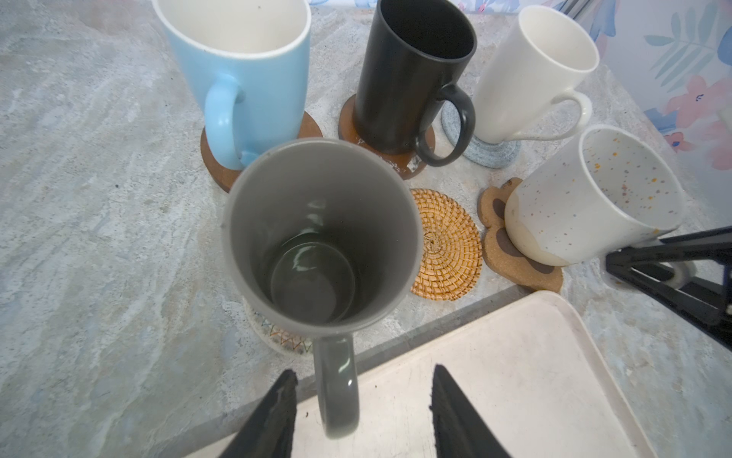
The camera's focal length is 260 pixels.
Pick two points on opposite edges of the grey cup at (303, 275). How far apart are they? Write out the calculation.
Actual span ≈ 6.6 cm
Edge pixels: (222, 243), (392, 310)
Span in pixels = √((392 - 222)² + (310 - 243)²) = 183 px
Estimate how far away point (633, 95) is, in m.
0.482
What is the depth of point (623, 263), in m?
0.203
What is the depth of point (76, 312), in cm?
17.2
